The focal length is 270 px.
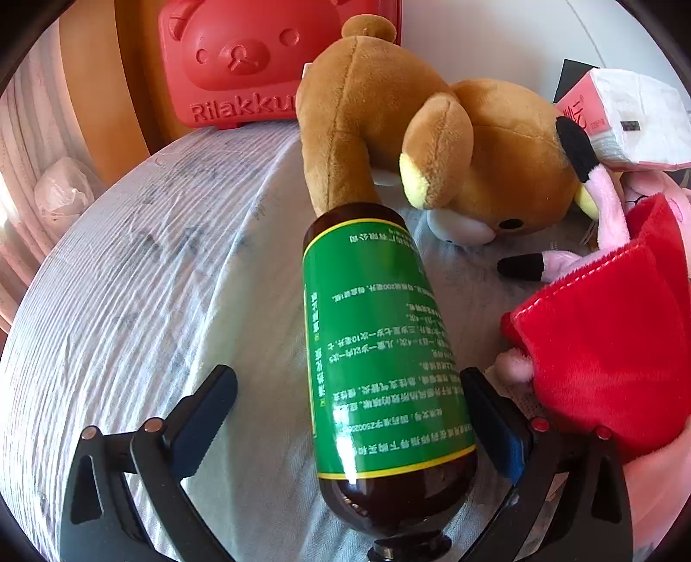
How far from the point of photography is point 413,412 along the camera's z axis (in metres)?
0.061

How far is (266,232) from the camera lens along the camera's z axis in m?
0.140

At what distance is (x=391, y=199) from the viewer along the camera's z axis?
17.5 centimetres

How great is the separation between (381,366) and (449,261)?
0.101 metres

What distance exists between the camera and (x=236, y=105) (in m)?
0.230

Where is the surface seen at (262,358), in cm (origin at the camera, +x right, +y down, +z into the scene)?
(-3.4, 2.7, 10.5)

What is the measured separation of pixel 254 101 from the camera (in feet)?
0.739

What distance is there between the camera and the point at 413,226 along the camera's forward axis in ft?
0.522

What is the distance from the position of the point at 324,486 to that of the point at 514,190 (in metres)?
0.135

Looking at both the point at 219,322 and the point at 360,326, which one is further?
the point at 219,322

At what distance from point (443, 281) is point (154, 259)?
0.185 m

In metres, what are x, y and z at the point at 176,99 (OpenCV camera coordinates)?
(-0.212, -0.244, 0.218)

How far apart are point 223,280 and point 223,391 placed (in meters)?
0.054

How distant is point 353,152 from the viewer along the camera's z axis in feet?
0.286

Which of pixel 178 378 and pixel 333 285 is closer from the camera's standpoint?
pixel 333 285

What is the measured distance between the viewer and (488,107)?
8.1 cm
